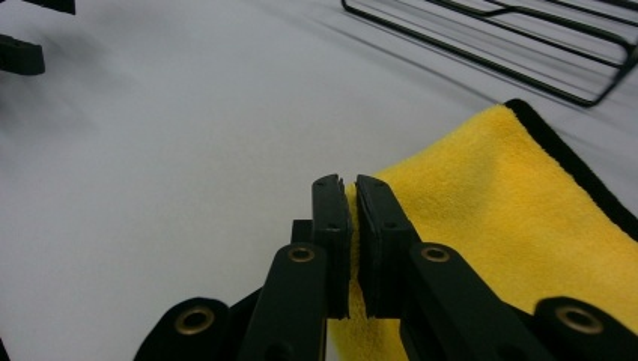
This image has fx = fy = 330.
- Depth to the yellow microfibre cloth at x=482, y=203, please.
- Approximately 0.170 m.
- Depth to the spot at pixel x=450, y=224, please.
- Approximately 0.167 m.
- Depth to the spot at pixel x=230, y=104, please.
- Approximately 0.242 m.
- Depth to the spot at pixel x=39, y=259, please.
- Approximately 0.199 m.
